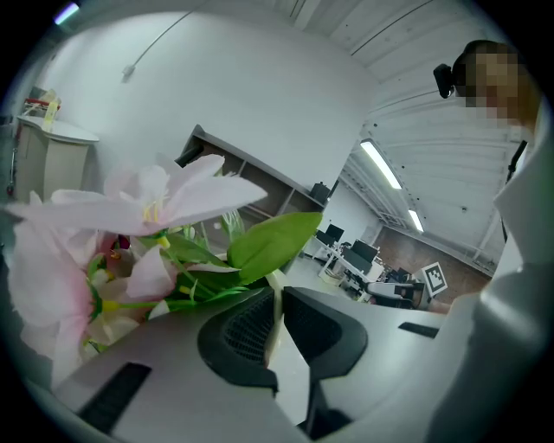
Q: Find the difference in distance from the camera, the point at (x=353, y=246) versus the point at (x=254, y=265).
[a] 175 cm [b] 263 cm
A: b
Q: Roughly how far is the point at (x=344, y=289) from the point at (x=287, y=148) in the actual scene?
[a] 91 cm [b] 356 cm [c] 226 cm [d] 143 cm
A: b
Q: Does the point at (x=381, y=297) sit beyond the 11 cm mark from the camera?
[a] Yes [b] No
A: a
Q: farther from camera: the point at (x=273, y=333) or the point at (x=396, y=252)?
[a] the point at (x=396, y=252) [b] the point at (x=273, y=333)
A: a
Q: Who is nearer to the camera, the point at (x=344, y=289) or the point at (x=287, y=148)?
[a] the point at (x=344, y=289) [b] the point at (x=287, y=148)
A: b
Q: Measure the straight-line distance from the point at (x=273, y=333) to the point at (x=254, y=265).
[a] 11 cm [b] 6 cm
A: b
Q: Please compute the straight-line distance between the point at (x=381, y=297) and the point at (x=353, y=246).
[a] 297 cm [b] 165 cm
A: a
